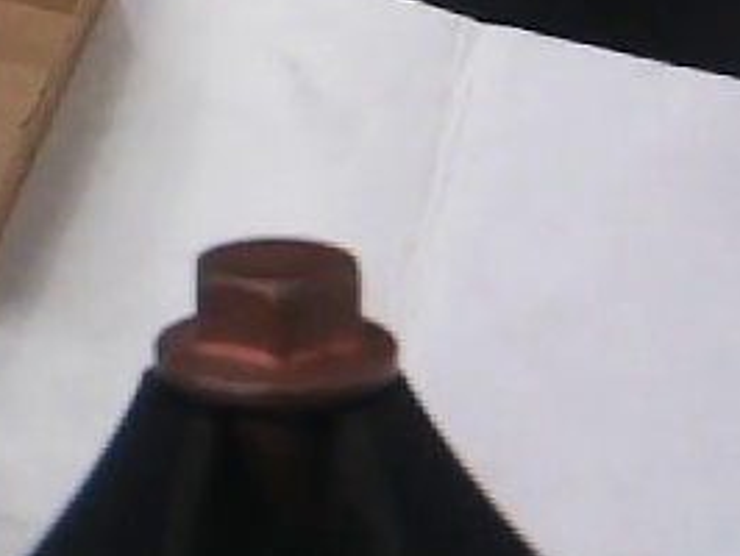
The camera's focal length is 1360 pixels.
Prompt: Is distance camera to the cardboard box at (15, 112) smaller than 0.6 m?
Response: Yes

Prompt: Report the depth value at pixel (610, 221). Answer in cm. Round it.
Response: 48 cm

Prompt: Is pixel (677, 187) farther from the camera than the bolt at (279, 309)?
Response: Yes

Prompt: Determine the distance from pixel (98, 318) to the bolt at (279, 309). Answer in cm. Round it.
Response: 36 cm

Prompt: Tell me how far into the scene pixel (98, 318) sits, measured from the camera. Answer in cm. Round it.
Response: 46 cm

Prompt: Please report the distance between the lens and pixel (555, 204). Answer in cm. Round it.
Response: 48 cm

